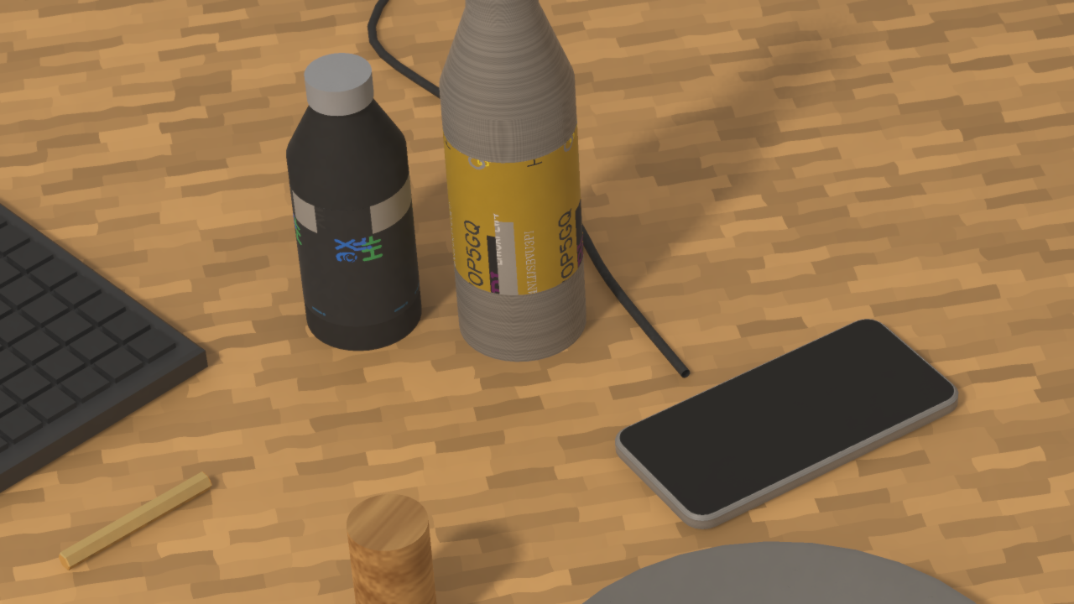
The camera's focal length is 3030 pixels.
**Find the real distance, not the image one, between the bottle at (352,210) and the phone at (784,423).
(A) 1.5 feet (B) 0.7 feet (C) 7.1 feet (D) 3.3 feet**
(B)

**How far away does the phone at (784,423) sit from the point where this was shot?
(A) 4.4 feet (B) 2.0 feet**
(A)

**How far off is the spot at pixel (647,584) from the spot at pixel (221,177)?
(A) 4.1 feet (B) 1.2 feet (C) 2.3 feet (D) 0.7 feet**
(B)

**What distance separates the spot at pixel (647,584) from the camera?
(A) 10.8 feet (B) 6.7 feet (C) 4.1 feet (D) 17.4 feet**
(C)

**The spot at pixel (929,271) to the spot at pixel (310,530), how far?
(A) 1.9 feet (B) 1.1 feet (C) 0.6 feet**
(B)

